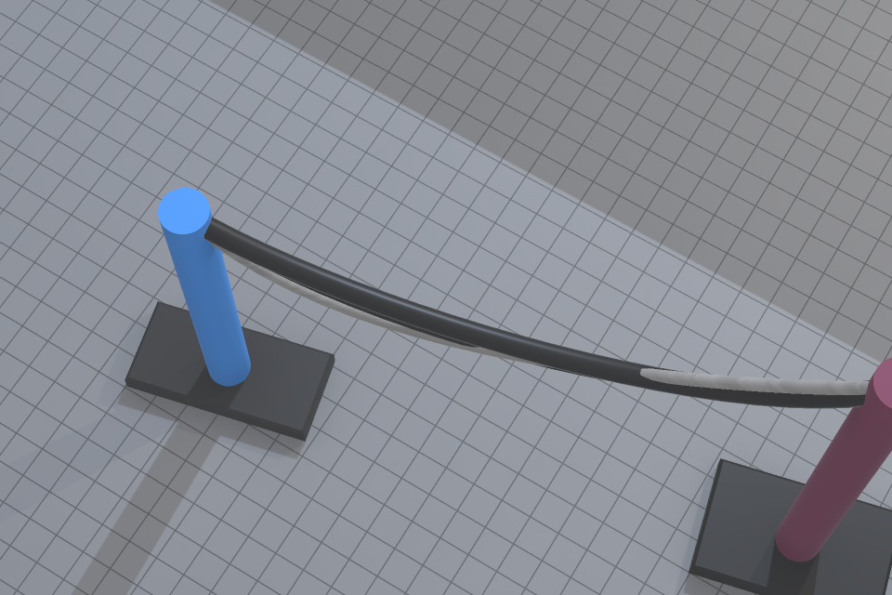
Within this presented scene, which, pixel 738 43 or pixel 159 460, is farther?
pixel 738 43

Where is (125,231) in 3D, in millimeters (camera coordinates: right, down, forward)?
(-206, -43, 1162)

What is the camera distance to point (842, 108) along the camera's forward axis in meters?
1.20

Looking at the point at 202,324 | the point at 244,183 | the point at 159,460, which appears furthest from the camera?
the point at 244,183

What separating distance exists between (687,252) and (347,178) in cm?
22.5

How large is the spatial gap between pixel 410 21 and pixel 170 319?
0.27 m

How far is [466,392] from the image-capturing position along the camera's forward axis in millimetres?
1119

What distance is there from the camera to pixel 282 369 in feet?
3.64

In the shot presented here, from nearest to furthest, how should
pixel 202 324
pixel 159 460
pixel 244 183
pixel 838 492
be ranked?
pixel 838 492, pixel 202 324, pixel 159 460, pixel 244 183

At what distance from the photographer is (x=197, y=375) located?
1.11 m

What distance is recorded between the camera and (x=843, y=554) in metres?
1.06

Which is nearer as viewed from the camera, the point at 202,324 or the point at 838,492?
the point at 838,492

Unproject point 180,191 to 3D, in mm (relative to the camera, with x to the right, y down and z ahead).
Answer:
(-135, -54, 915)

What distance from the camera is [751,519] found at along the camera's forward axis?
3.517ft

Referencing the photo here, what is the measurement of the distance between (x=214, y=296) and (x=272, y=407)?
13.7 centimetres

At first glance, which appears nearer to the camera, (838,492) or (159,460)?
(838,492)

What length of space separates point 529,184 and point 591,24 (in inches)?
5.11

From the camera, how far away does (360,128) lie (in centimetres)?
119.3

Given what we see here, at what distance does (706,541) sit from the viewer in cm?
106.6

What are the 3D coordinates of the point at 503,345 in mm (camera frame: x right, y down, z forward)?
(29, 25, 928)

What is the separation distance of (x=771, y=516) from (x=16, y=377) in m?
0.47

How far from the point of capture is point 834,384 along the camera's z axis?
852mm

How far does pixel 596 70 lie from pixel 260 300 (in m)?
0.28
